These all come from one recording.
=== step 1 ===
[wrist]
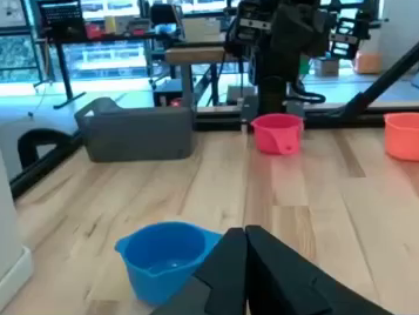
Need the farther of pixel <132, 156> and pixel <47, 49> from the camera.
Pixel <47, 49>.
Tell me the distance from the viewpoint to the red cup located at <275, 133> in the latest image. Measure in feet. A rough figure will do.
2 ft.
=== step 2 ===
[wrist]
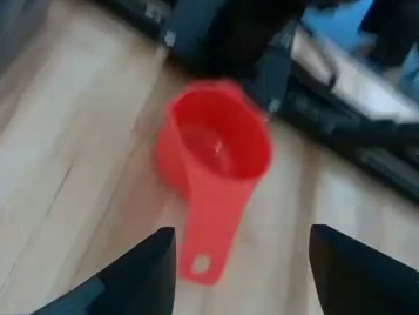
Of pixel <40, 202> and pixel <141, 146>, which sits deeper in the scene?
Pixel <141, 146>.
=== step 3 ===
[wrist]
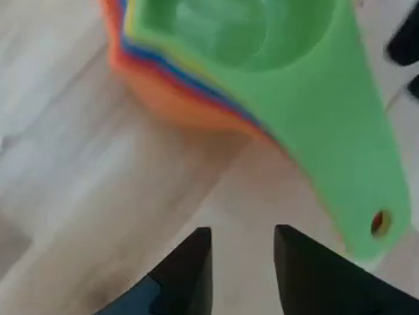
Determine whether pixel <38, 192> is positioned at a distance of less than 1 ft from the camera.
Yep.
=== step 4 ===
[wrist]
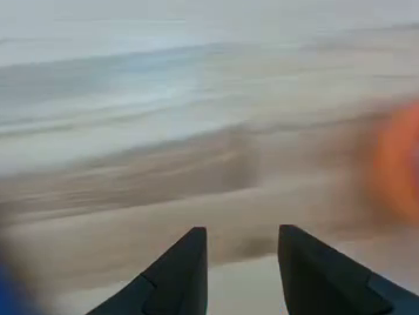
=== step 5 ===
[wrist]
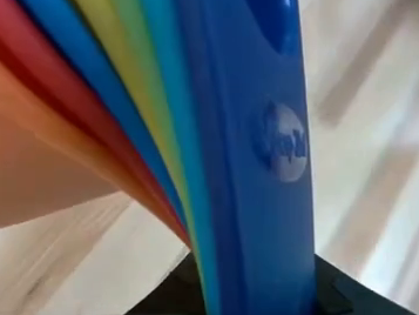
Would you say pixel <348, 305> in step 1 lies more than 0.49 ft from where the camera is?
Nope.
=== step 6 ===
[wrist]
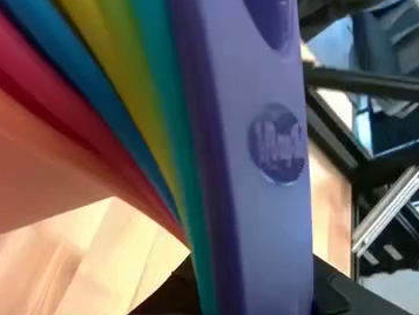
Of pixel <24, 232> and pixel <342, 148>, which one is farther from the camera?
Pixel <342, 148>.
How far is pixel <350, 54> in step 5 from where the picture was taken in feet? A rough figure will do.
1 ft.
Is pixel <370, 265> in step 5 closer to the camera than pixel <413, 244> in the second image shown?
Yep.
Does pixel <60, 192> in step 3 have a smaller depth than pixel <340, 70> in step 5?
Yep.
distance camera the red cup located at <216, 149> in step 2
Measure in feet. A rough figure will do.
1 ft.
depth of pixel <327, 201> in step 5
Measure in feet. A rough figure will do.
1 ft.
